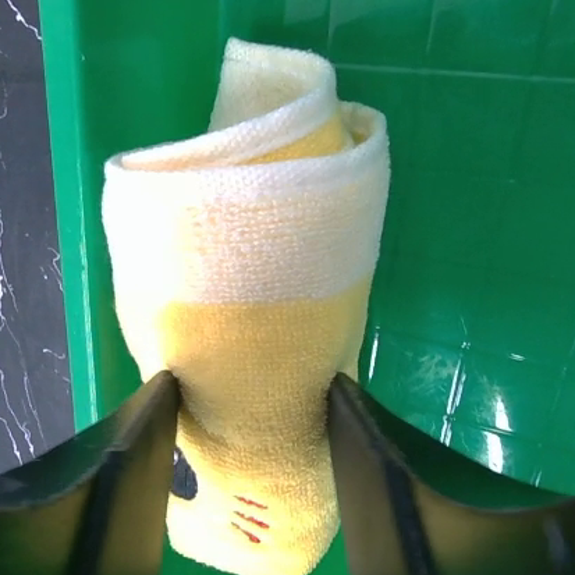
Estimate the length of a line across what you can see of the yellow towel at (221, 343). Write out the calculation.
Physical size: about 14.1 cm
Endpoints: (190, 557), (266, 46)
Size in pixels = sqrt((266 - 190)^2 + (557 - 46)^2) = 517 px
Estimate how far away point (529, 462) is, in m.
0.17
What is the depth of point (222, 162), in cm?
11.1
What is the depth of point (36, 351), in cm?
25.4
